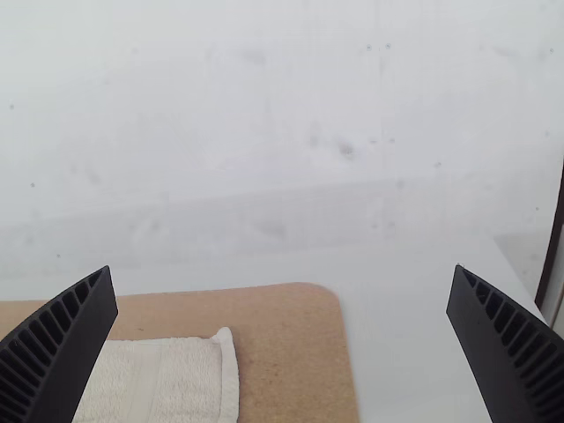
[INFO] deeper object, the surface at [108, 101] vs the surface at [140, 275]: the surface at [108, 101]
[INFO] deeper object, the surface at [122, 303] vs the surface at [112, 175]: the surface at [112, 175]
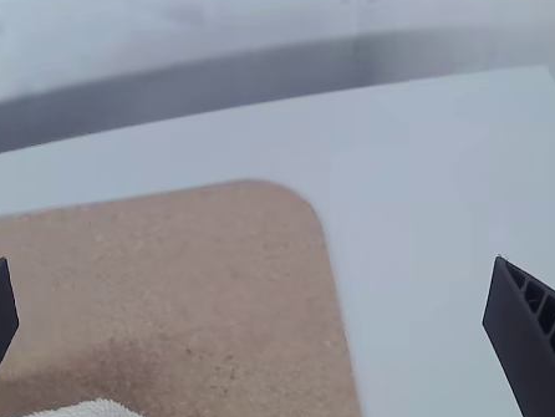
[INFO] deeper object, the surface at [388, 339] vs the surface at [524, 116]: the surface at [524, 116]
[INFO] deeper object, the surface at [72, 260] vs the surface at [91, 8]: the surface at [91, 8]
